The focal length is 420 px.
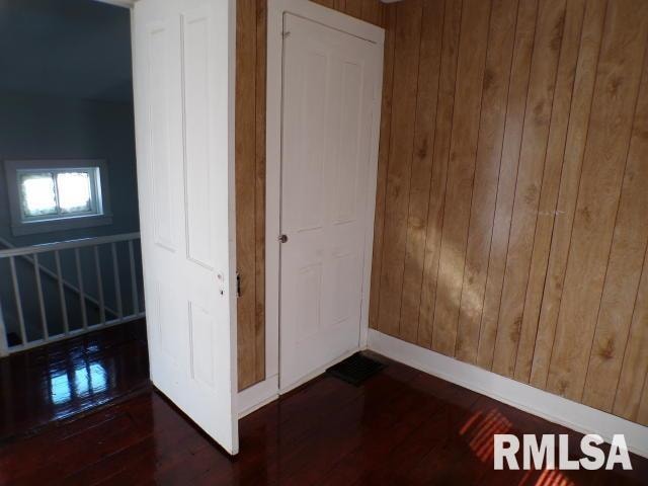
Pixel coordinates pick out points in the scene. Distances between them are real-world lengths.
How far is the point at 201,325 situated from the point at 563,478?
182cm

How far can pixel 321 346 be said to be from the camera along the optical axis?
270 centimetres

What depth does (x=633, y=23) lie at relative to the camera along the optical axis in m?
1.84

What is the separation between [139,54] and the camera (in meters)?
2.08

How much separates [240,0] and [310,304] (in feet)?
5.38

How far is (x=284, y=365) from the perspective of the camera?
8.07 ft

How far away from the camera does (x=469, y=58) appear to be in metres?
2.32

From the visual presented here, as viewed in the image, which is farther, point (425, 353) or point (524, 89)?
point (425, 353)

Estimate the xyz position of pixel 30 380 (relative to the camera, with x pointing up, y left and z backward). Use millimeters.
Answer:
(-838, 1791, -2562)

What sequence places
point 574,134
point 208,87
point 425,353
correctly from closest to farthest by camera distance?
point 208,87, point 574,134, point 425,353

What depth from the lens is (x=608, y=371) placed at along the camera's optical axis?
6.95 ft

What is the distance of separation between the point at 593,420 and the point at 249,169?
7.24 feet

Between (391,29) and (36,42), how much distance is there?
259 centimetres

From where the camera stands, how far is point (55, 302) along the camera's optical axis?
4855 mm

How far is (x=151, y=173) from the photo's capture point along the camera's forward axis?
2170 mm

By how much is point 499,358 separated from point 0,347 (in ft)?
10.4

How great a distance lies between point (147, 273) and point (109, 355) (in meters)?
0.92

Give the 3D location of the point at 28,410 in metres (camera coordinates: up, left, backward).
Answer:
(-0.91, 1.60, -2.28)

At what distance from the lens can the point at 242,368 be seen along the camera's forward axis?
2.24 metres

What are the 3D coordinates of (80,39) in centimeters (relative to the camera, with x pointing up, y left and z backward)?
(151, 181, -312)

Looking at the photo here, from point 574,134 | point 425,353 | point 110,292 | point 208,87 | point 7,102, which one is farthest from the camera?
point 110,292

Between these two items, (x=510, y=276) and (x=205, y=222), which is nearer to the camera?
(x=205, y=222)
